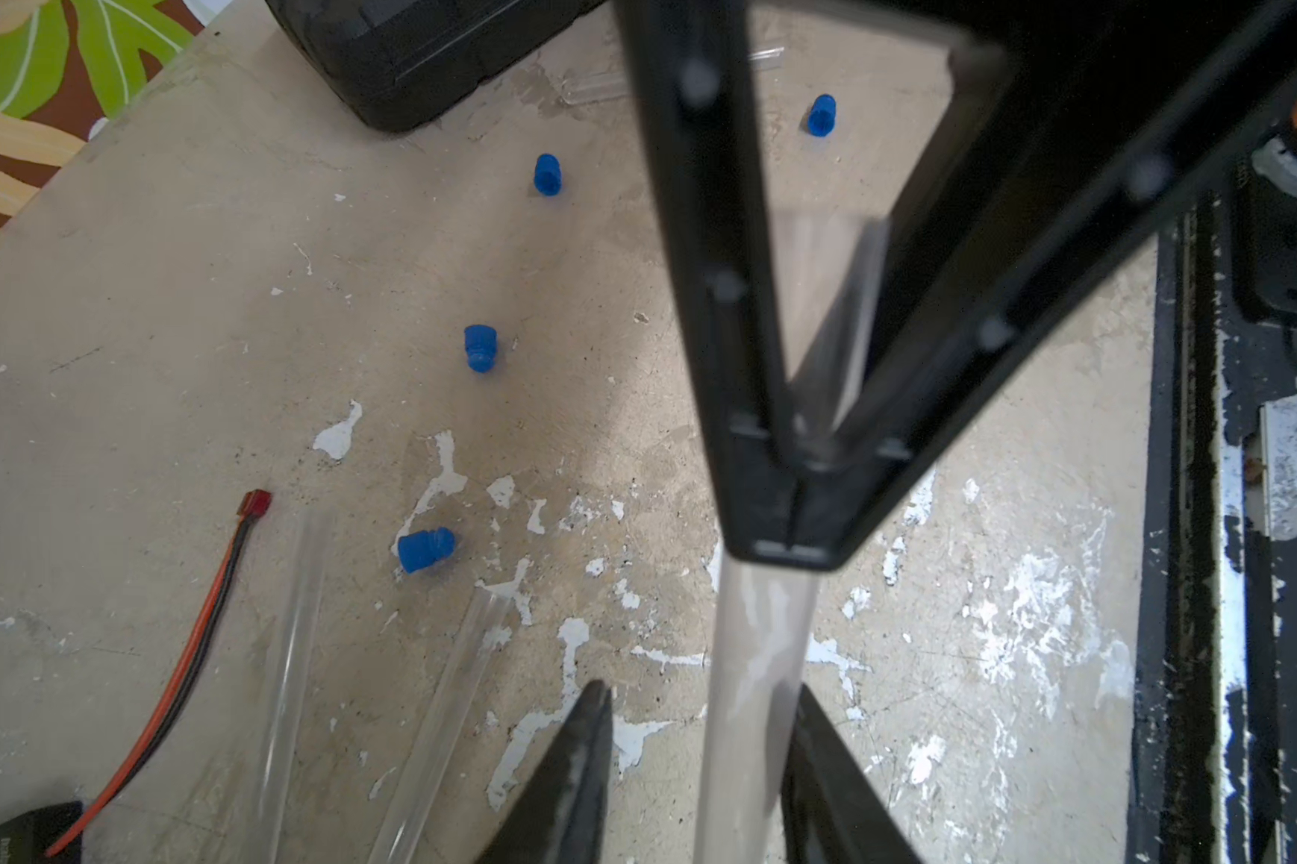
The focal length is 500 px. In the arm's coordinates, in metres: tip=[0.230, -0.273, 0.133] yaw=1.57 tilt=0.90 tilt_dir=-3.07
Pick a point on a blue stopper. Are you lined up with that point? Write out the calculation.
Blue stopper: at (549, 171)
Where the gripper would land if lowered straight down: (721, 692)
Gap right in the image: about -0.096 m
Gap up in the image: about 0.265 m
Image right, in the arm's axes = (cos(yaw), sin(yaw)) = (cos(1.57), sin(1.57)) = (0.001, 1.000)
Image up, in the arm's axes = (-sin(yaw), cos(yaw)) = (-1.000, 0.001)
Move = gap right * image right + gap up * image up = -0.096 * (0.001, 1.000) + 0.265 * (-1.000, 0.001) = (-0.265, -0.096) m
Goal = tip + move = (0.230, -0.273) + (-0.265, -0.096) = (-0.035, -0.369) m
Distance to move = sqrt((-0.265)^2 + (-0.096)^2) = 0.282 m
Lined up (within 0.02 m)? 0.282 >= 0.02, so no
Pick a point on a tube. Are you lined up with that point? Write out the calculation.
Tube: at (474, 644)
Where the gripper would land if lowered straight down: (721, 692)
Gap right in the image: about -0.108 m
Gap up in the image: about 0.018 m
Image right, in the arm's axes = (cos(yaw), sin(yaw)) = (cos(1.57), sin(1.57)) = (0.001, 1.000)
Image up, in the arm's axes = (-sin(yaw), cos(yaw)) = (-1.000, 0.001)
Move = gap right * image right + gap up * image up = -0.108 * (0.001, 1.000) + 0.018 * (-1.000, 0.001) = (-0.018, -0.108) m
Goal = tip + move = (0.230, -0.273) + (-0.018, -0.108) = (0.212, -0.381) m
Distance to move = sqrt((-0.018)^2 + (-0.108)^2) = 0.109 m
Lined up (within 0.02 m)? 0.109 >= 0.02, so no
